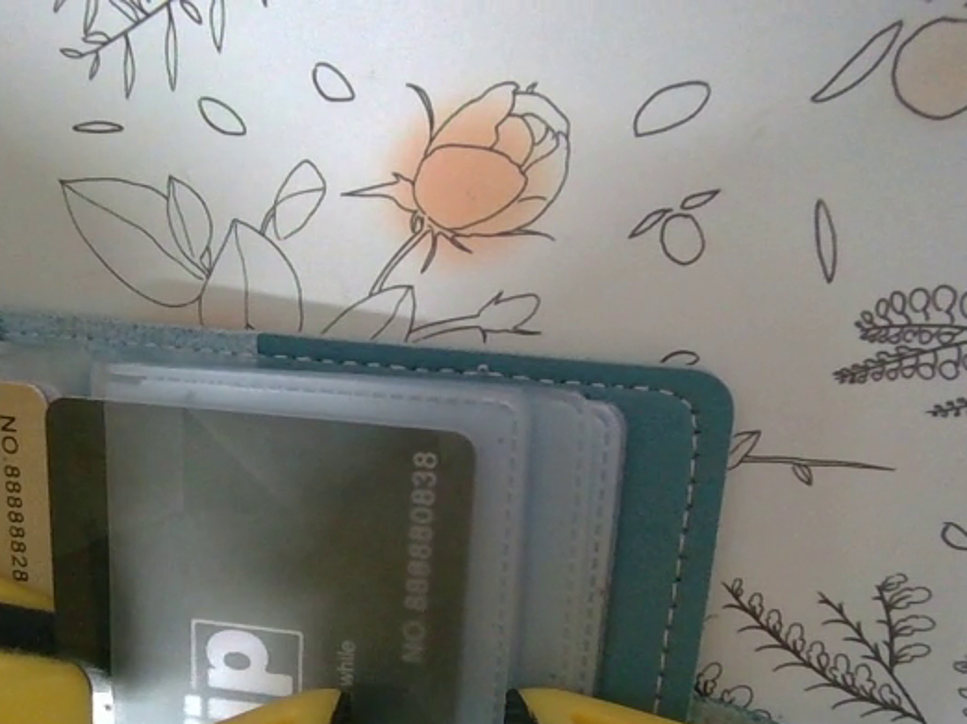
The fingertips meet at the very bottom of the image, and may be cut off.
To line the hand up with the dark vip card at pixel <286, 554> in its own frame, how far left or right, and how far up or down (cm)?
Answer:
The gripper should go 1.8 centimeters left and 2.2 centimeters up.
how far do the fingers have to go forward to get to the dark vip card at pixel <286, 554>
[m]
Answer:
Around 0.006 meters forward.
